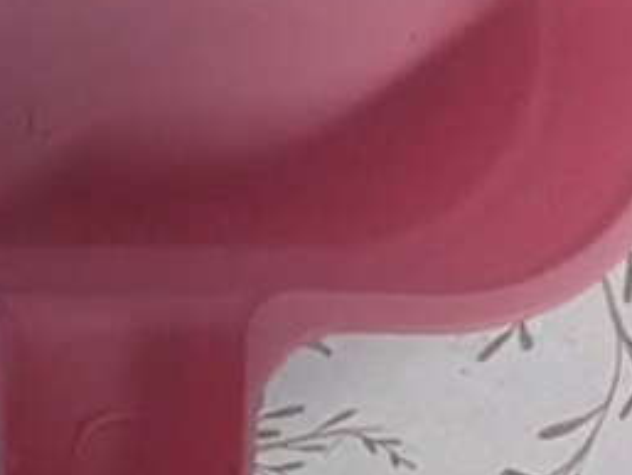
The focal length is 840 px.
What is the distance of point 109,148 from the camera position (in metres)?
0.109

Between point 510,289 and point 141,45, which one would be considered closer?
point 510,289

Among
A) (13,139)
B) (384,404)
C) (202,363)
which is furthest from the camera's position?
(384,404)

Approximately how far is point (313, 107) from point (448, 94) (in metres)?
0.020

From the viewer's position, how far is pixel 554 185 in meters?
0.110

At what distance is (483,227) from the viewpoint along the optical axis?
11.4 centimetres

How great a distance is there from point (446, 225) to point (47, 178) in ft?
0.181

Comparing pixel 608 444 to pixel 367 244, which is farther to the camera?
pixel 608 444

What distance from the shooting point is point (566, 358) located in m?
0.144

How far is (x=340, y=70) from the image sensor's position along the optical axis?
0.115 m

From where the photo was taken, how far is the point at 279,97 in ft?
0.373

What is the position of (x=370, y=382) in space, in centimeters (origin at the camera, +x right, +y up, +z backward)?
(0.9, -2.3, -13.6)

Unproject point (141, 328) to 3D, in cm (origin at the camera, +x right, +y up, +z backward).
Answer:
(-1.5, -0.8, -7.3)

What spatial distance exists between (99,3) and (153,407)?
2.34 inches

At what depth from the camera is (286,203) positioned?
0.115 meters

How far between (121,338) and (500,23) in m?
0.076

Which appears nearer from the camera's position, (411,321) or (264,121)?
(411,321)

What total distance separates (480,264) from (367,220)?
2.2cm

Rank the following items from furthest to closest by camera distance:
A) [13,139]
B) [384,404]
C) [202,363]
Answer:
[384,404], [13,139], [202,363]

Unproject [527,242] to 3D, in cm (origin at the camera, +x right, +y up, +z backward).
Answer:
(2.6, -0.1, -10.2)

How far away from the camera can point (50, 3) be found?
0.105m

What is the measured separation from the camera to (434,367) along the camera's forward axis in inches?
5.44

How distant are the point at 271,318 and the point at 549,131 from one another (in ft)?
0.190
